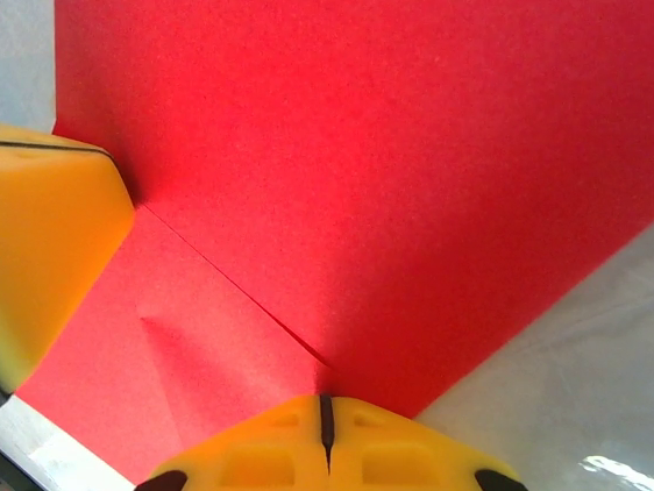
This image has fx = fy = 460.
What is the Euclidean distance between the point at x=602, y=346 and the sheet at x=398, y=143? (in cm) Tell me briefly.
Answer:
approx 3.6 cm
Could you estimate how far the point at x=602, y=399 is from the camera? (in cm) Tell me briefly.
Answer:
About 6.1 cm from the camera.
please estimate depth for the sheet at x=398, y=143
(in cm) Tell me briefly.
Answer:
The sheet at x=398, y=143 sits about 5.9 cm away.
